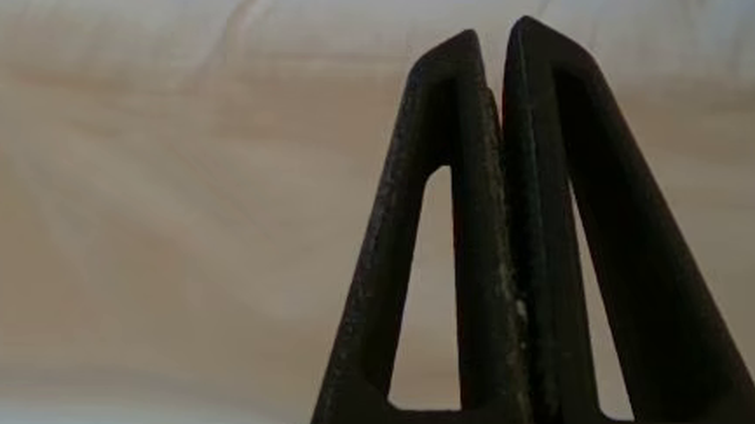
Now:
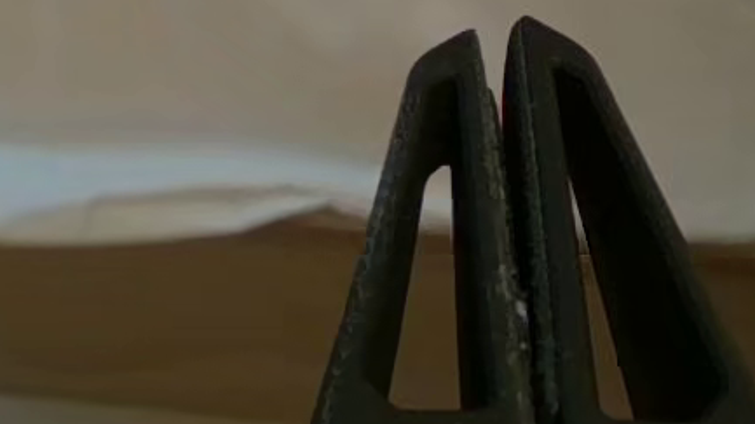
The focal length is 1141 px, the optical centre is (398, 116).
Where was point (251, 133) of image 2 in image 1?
[186, 404]
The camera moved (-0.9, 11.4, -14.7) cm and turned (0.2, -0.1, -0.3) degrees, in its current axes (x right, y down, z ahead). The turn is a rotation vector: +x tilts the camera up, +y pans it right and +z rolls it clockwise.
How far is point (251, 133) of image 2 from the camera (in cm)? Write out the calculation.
Same point in image 1: (186, 404)
Lens distortion: small
Corrected for the turn = (186, 404) rotated by (-0.2, 0.1, 0.3) degrees = (186, 407)
Parallax in y = 407 - 133 = 274 px
Pixels from centre = 407 - 116 = 291 px
Depth = (focal length · move down - pixels from centre · move ahead) / parallax = (1141 · 11.4 - 291 · (-14.7)) / 274 = (13007.4 - (-4277.7)) / 274 = 17285.1 / 274 = 63.1 cm
